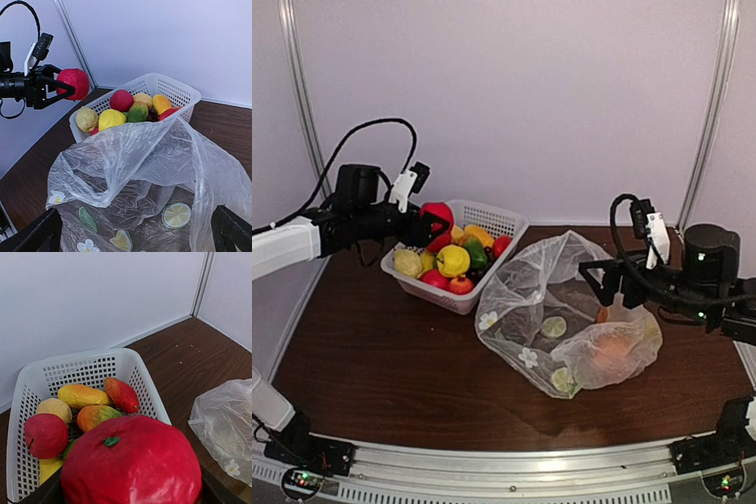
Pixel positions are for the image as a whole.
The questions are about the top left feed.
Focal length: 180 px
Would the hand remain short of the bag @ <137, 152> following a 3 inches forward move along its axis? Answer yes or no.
Yes.

